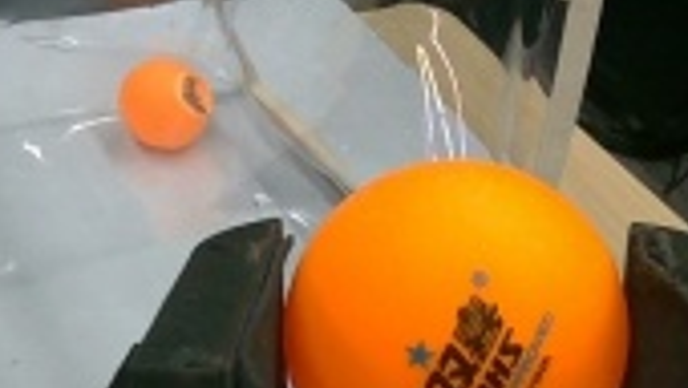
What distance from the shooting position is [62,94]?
42.9cm

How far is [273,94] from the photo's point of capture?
0.464m

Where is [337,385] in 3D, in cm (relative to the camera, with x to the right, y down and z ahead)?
(-0.1, 2.0, 8.8)

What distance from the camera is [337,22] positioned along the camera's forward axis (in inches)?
20.94

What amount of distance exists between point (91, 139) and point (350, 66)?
158mm

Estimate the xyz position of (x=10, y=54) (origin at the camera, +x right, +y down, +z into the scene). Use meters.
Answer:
(-0.164, -0.068, 0.443)

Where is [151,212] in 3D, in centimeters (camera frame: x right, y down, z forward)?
(-8.2, 0.8, 38.3)

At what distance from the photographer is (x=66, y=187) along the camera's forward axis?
0.384m

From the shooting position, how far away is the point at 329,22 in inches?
20.84

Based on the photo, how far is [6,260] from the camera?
0.347 meters

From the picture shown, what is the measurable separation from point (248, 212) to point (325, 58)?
0.456 ft

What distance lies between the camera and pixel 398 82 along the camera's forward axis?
0.498 meters

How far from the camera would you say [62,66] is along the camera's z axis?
0.445 metres

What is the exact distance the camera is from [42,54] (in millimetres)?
449
